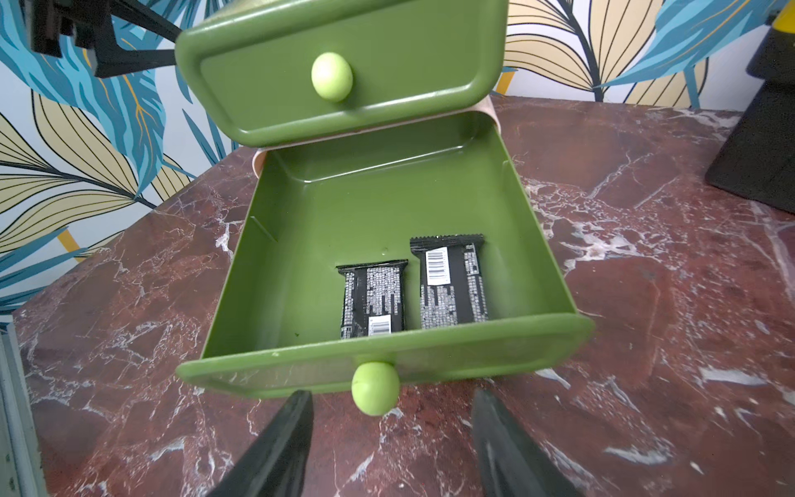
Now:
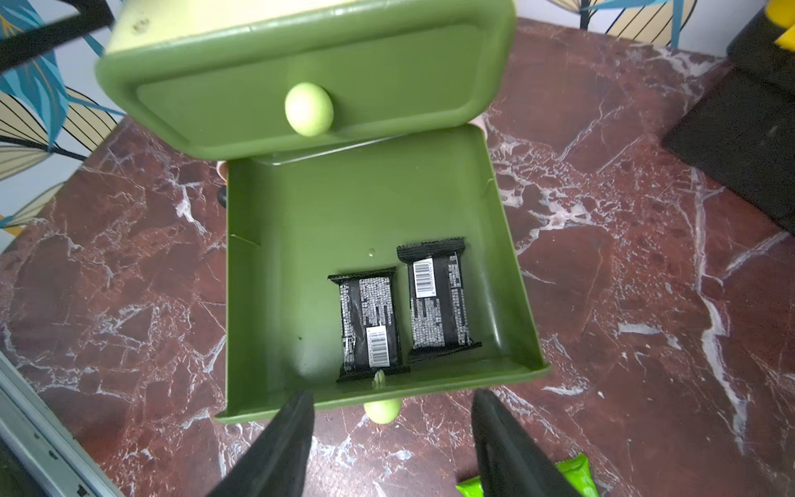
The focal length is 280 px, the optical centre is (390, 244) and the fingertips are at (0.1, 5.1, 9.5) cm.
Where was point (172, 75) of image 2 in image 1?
[228, 47]
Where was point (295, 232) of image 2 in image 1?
[312, 234]
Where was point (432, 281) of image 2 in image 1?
[446, 269]
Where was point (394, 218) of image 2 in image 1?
[409, 218]
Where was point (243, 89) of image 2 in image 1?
[280, 63]
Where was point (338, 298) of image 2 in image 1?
[342, 286]
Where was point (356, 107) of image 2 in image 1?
[373, 83]
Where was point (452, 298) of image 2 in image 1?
[468, 286]
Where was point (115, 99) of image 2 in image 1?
[185, 76]
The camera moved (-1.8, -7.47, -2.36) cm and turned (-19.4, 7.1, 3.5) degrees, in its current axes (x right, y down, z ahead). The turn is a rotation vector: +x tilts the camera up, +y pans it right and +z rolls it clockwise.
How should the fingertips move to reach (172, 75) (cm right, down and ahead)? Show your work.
In image 1: (228, 47)
Lens distortion: small
Without the rotation = (228, 47) rotated by (19.4, -7.1, -3.5) degrees = (68, -171)
Disparity in y = -171 − 75 = -246 px
Pixels from centre = -171 − 244 = -415 px
Depth = (focal length × move down − pixels from centre × move ahead) / disparity = (280 × (-7.47) − (-415) × (-2.36)) / (-246) = (-2091.6 − 979.4) / (-246) = -3071 / (-246) = 12.5 cm
Right of the camera ≈ -9.8 cm
Down from the camera ≈ -7.1 cm
From the fingertips = (right, down, depth) − fingertips = (-9.8, -7.1, 12.5) − (0.1, 5.1, 9.5) = (-9.9, -12.2, 3.0) cm
Is that point where the fingertips would close? no
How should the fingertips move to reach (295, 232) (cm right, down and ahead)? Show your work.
In image 1: (312, 234)
Lens distortion: small
Without the rotation = (312, 234) rotated by (19.4, -7.1, -3.5) degrees = (262, 138)
Disparity in y = 138 − 232 = -94 px
Pixels from centre = 138 − 244 = -106 px
Depth = (focal length × move down − pixels from centre × move ahead) / disparity = (280 × (-7.47) − (-106) × (-2.36)) / (-94) = (-2091.6 − 250.16) / (-94) = -2341.76 / (-94) = 24.9 cm
Right of the camera = (x − centre x) × depth / focal length = (295 − 390) × 24.9 / 280 = -8.4 cm
Down from the camera = (y − centre y) × depth / focal length = (232 − 244) × 24.9 / 280 = -1.1 cm
From the fingertips = (right, down, depth) − fingertips = (-8.4, -1.1, 24.9) − (0.1, 5.1, 9.5) = (-8.5, -6.2, 15.4) cm
Is that point where the fingertips would close? no
